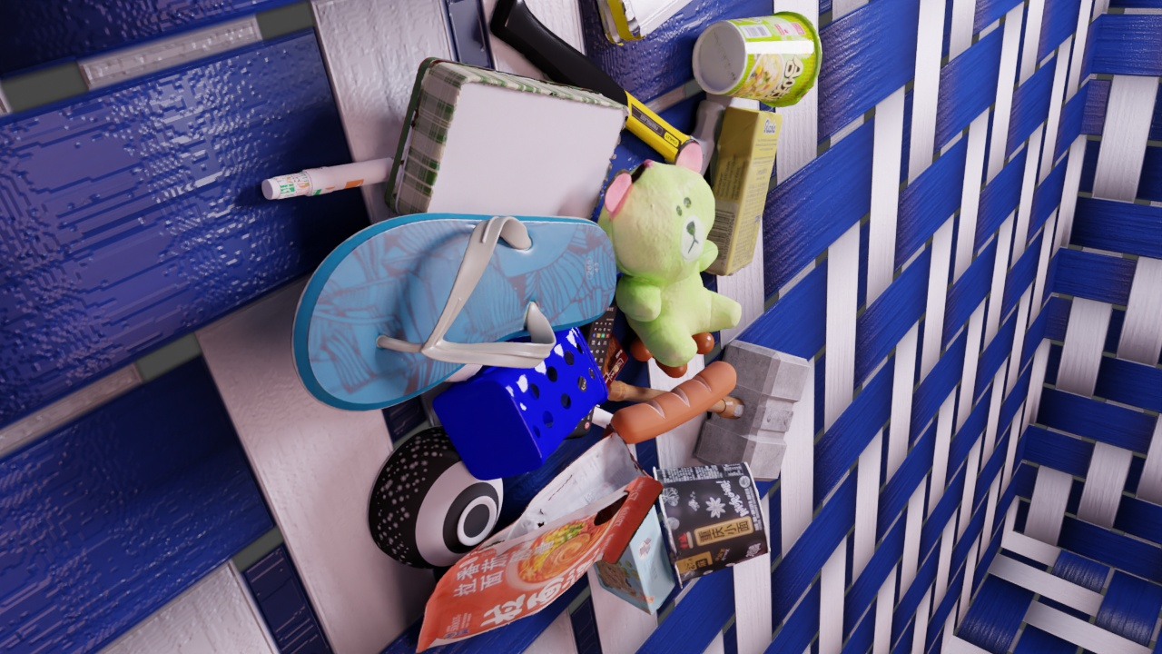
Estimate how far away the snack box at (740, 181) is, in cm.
92.4
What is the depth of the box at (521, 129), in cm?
63.8
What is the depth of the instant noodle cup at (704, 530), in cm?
95.2
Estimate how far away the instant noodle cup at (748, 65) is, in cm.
85.6
